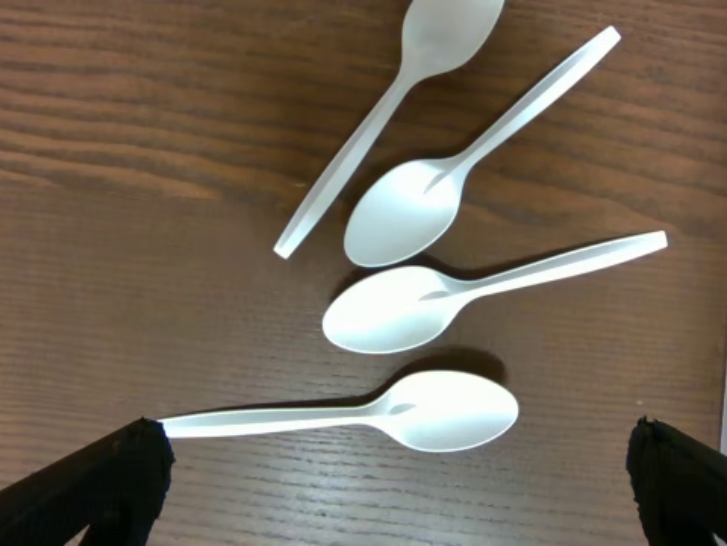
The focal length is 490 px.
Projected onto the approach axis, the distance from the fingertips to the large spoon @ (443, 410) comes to 103 mm.
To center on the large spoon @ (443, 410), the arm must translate right.
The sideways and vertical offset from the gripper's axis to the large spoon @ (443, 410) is 22 mm to the right and 82 mm down.
